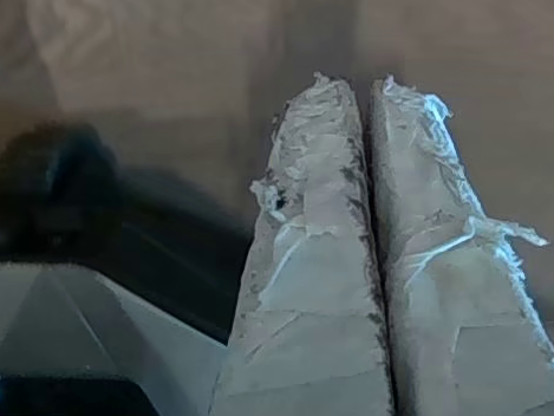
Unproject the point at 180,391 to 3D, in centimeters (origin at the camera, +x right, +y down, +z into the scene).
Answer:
(-6.5, 12.2, 51.6)

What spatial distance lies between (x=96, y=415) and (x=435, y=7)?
1.310ft

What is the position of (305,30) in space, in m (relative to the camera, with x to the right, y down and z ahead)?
(0.024, -0.149, 0.623)

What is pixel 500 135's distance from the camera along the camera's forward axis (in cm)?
64.2

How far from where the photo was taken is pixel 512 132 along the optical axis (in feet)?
2.096

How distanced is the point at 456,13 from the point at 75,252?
1.135ft

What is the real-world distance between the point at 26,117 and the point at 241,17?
0.767 feet

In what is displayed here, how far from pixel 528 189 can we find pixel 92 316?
391 millimetres

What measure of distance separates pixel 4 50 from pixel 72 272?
0.295 metres

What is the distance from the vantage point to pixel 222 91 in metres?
0.664

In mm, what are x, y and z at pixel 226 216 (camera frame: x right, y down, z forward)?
(-49, 8, 730)

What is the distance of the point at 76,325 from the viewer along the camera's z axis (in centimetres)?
49.8

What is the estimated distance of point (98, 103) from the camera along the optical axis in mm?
689

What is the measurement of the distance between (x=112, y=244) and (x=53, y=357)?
0.289 feet

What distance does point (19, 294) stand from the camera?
492 mm

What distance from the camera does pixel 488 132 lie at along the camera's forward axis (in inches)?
25.31

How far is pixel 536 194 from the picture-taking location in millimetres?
666

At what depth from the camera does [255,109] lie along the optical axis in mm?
668
